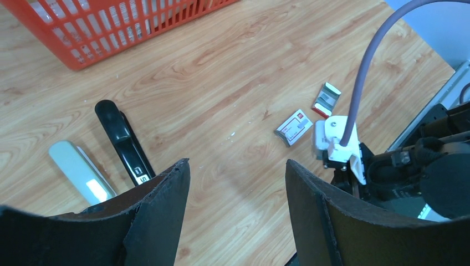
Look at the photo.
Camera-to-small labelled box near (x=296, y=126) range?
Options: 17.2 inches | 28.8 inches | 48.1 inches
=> 17.2 inches
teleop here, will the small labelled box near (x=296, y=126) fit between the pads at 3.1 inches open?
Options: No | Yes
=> Yes
